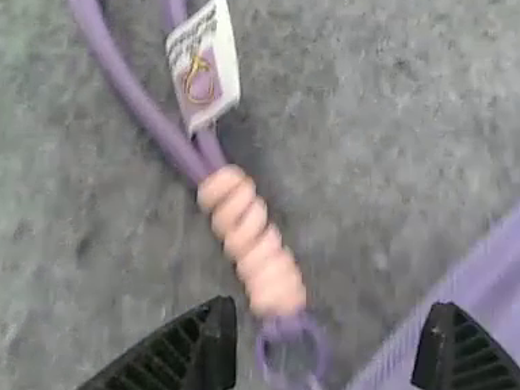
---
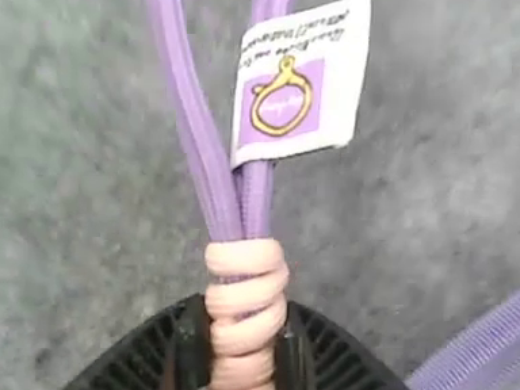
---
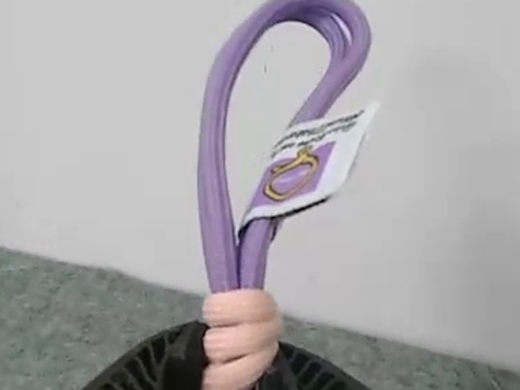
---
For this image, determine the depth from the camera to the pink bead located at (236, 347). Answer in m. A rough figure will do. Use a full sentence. Along the camera's viewing axis, the pink bead located at (236, 347) is 0.11 metres out.
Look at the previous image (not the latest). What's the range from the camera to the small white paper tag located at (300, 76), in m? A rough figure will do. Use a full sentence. The image puts the small white paper tag located at (300, 76) at a depth of 0.12 metres.
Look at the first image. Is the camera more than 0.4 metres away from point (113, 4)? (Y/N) N
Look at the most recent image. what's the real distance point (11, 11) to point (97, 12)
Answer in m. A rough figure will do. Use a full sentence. In the real scene, point (11, 11) and point (97, 12) are separated by 0.05 metres, point to point.
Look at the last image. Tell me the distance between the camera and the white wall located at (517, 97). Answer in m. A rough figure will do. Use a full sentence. The distance between the lens and the white wall located at (517, 97) is 0.26 metres.
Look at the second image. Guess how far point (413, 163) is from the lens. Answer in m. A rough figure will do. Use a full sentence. The camera depth at point (413, 163) is 0.18 metres.
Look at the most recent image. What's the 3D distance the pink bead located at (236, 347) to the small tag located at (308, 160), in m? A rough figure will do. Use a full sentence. The direct distance between the pink bead located at (236, 347) and the small tag located at (308, 160) works out to 0.04 metres.
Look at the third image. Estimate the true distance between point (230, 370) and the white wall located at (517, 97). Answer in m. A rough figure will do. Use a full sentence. The segment joining point (230, 370) and the white wall located at (517, 97) has a length of 0.20 metres.
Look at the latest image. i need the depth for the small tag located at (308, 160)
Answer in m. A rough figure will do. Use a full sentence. The distance between the lens and the small tag located at (308, 160) is 0.12 metres.
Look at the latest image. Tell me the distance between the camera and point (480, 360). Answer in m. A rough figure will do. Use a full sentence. Point (480, 360) has a depth from the camera of 0.36 metres.
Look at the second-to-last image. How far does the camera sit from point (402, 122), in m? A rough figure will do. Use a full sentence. The camera is separated from point (402, 122) by 0.18 metres.
